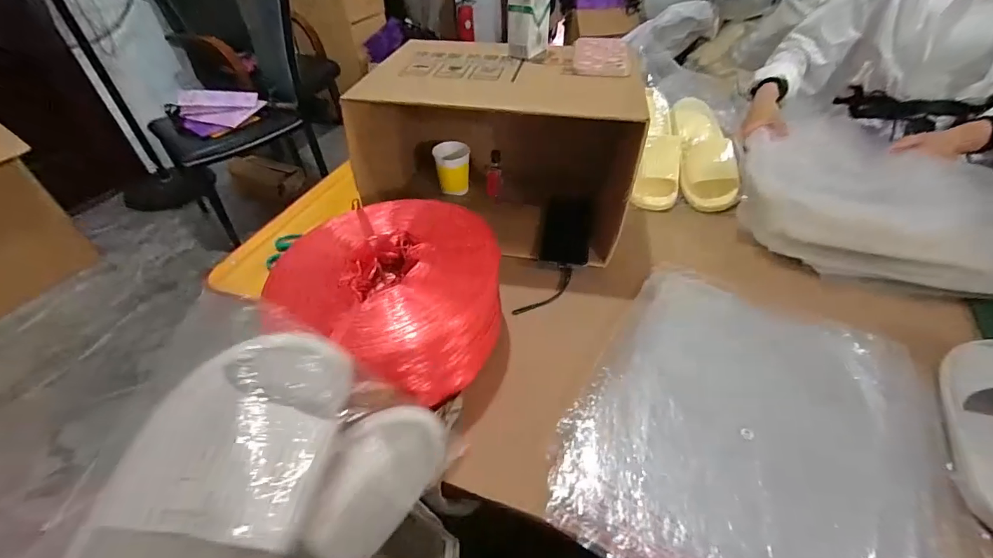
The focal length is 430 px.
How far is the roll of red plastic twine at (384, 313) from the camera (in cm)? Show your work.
Edge pixels: (297, 239), (483, 366)
Actual span parallel to the image plane ~ 28.9 cm
Span in pixels = sqrt((483 - 297)**2 + (366 - 239)**2) = 225 px
Distance from the camera = focal length * actual span / span in pixels = 430 * 28.9 / 225 = 55.2 cm
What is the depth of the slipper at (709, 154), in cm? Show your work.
Edge pixels: (696, 98), (710, 213)
Actual span parallel to the image plane ~ 21.8 cm
Span in pixels = sqrt((710 - 696)**2 + (213 - 98)**2) = 116 px
Distance from the camera = focal length * actual span / span in pixels = 430 * 21.8 / 116 = 80.8 cm
